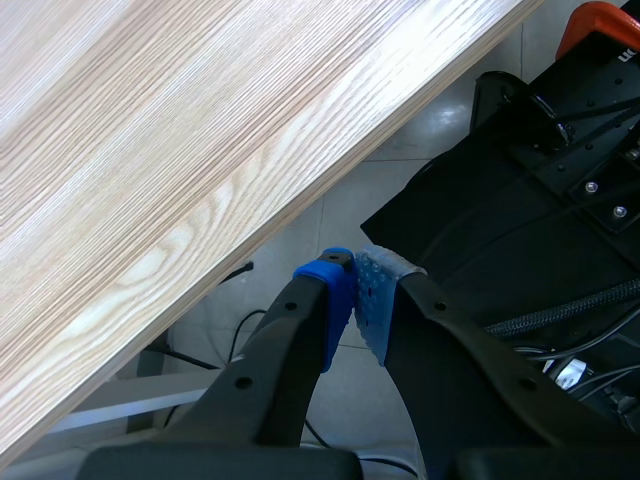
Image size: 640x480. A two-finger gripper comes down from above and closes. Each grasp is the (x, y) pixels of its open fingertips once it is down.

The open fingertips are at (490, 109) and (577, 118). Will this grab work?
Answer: No

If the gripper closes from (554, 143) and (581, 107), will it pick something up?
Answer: No

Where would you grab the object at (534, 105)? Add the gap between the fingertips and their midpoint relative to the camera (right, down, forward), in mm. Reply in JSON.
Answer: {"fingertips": [[506, 124], [538, 89]], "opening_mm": 45, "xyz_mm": [193, -137, 378]}

